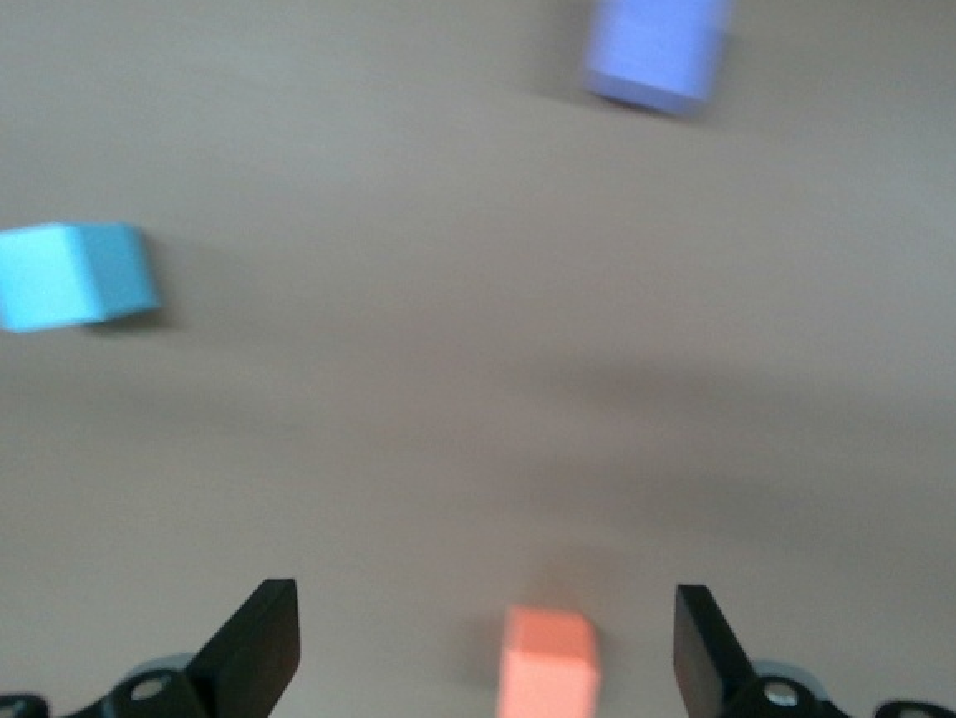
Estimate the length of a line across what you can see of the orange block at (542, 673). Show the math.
Actual size ≈ 7.2 cm
Opposite edges: (501, 669), (598, 679)
Size in pixels = √((598 - 501)² + (679 - 669)²) = 98 px
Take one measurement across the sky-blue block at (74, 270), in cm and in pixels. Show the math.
Actual size ≈ 6.1 cm
Opposite edges: (68, 224), (81, 323)
Size in pixels = √((81 - 68)² + (323 - 224)²) = 100 px
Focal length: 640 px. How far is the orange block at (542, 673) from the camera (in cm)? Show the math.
Depth = focal length × actual size / size in pixels = 640 × 7.2 / 98 = 47.0 cm
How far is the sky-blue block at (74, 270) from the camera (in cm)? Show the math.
Depth = focal length × actual size / size in pixels = 640 × 6.1 / 100 = 39.0 cm
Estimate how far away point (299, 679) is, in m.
0.531
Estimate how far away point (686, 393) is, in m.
0.477
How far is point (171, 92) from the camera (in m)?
0.429
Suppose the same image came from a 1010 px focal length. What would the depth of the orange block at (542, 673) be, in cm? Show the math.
Depth = focal length × actual size / size in pixels = 1010 × 7.2 / 98 = 74.2 cm
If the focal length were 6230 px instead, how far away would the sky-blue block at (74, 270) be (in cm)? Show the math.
Depth = focal length × actual size / size in pixels = 6230 × 6.1 / 100 = 380.0 cm
